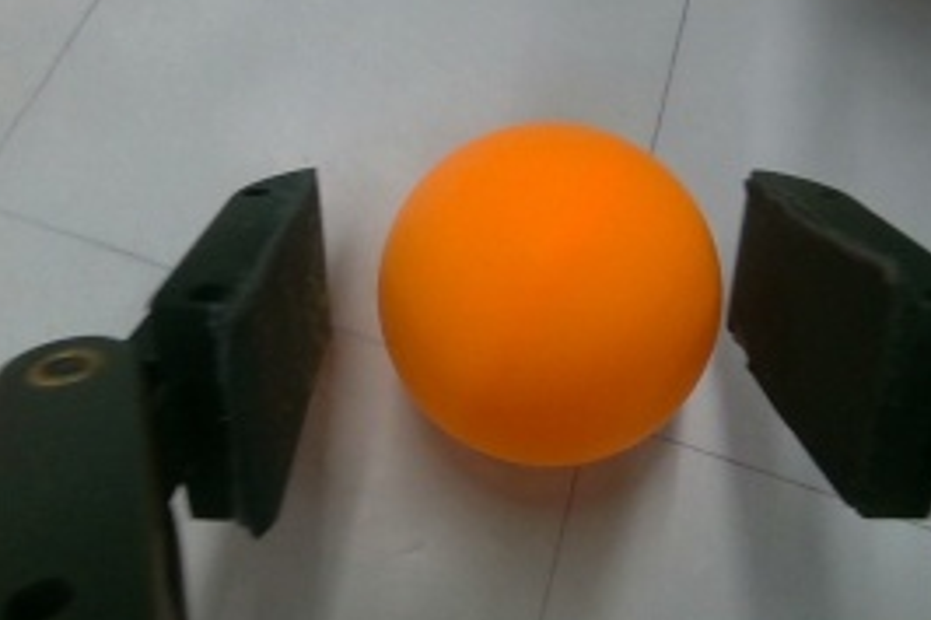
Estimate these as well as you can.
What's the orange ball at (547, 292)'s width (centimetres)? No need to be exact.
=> 4 cm
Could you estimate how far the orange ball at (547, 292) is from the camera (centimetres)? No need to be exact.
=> 8 cm
